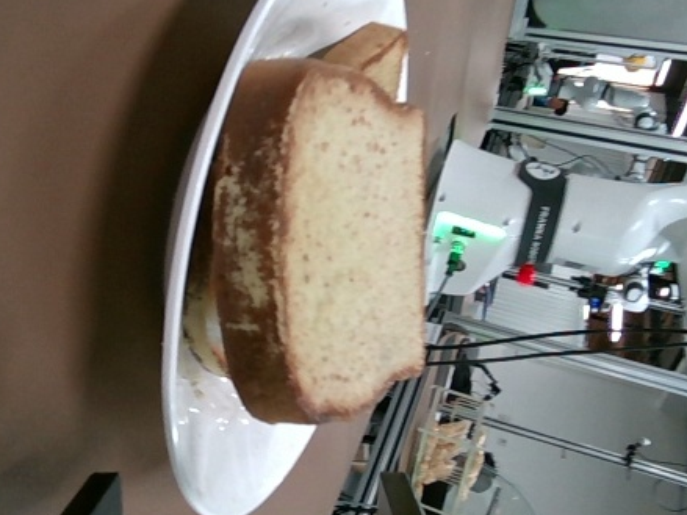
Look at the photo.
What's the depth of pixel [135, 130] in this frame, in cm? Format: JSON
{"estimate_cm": 16.0}
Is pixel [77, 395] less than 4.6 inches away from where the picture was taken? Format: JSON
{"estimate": false}
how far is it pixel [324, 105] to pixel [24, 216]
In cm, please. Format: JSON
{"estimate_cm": 8.0}
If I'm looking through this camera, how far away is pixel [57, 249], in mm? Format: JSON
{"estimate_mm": 141}
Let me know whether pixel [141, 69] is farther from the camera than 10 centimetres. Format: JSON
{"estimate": true}
